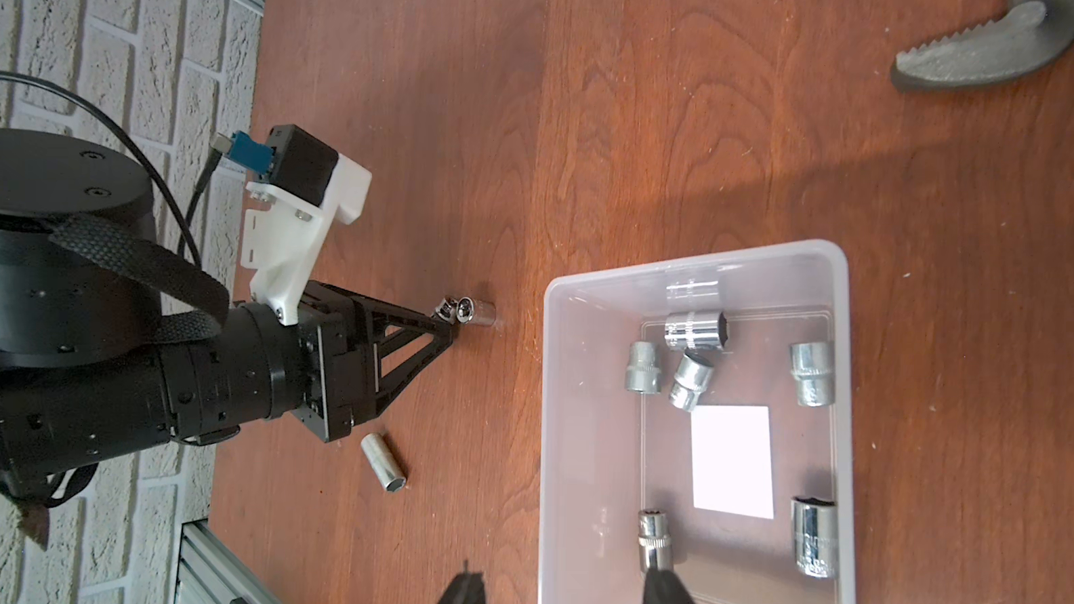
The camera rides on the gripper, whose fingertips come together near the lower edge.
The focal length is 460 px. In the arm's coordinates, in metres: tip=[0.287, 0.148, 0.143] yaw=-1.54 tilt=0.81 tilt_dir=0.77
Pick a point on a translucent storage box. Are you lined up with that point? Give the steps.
Translucent storage box: pixel (618, 443)
Spot straight below the gripper: (743, 491)
Gap right in the image ≈ -0.055 m
Gap up in the image ≈ 0.018 m
Image right, in the arm's axes = (cos(yaw), sin(yaw)) = (cos(-1.54), sin(-1.54)) = (0.031, -1.000)
Image up, in the arm's axes = (-sin(yaw), cos(yaw)) = (1.000, 0.031)
Move = gap right · image right + gap up · image up = -0.055 · (0.031, -1.000) + 0.018 · (1.000, 0.031) = (0.016, 0.056) m
Goal = tip + move = (0.287, 0.148) + (0.016, 0.056) = (0.303, 0.204) m
Length of the move = √(0.016² + 0.056²) = 0.058 m
Lined up (within 0.02 m)? 0.058 ≥ 0.02, so no
